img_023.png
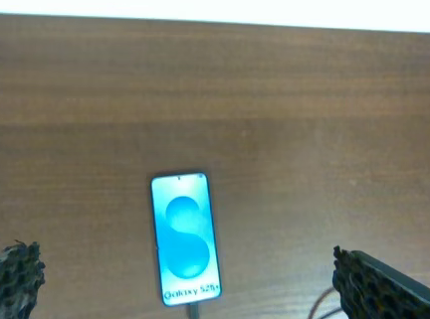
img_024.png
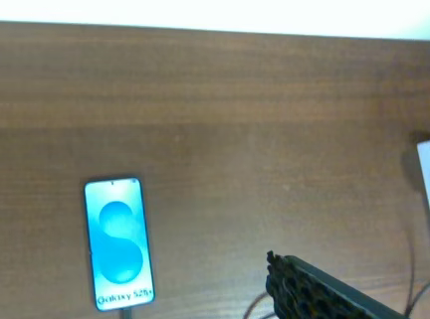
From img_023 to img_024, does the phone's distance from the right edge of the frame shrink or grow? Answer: Grow.
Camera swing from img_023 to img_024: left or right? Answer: Right.
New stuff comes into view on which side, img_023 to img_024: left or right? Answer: Right.
